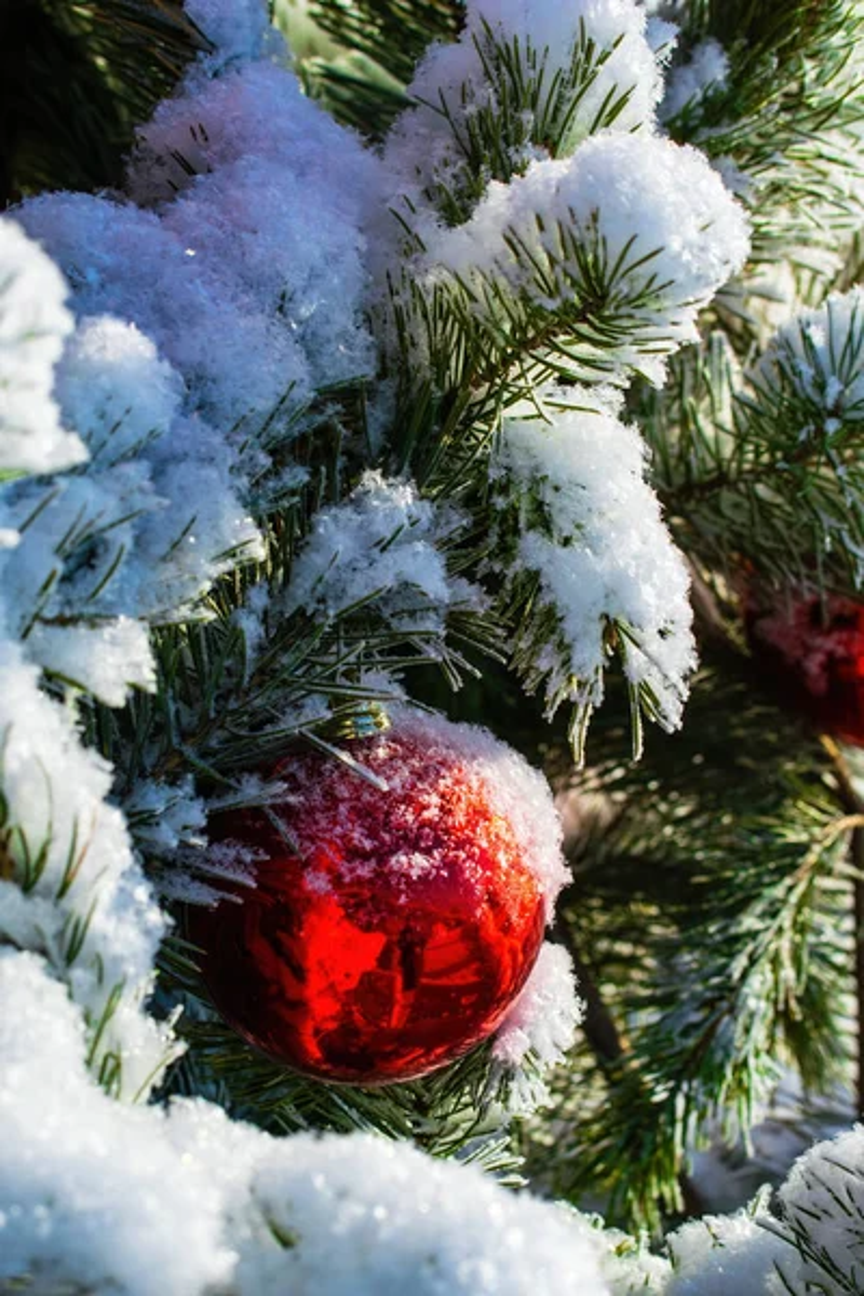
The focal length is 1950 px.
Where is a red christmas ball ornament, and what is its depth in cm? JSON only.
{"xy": [385, 906], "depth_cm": 39.5}
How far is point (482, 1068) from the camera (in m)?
0.458
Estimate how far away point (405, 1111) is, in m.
0.468
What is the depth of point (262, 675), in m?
0.392
